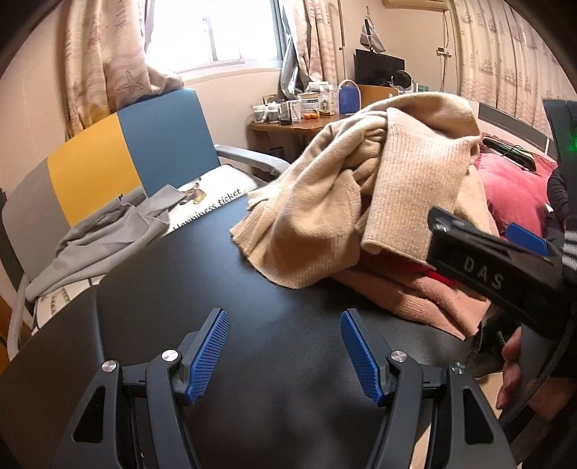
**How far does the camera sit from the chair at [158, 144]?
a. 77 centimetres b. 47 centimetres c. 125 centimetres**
a.

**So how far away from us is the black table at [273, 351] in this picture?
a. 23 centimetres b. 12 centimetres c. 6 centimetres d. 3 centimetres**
a.

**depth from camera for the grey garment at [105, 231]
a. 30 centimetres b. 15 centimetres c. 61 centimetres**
c.

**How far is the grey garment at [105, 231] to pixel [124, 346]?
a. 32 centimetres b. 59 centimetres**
b.

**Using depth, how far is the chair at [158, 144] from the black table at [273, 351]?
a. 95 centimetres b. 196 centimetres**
a.

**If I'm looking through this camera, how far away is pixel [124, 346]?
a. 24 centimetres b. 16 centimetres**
a.

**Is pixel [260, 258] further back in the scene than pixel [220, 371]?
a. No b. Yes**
b.

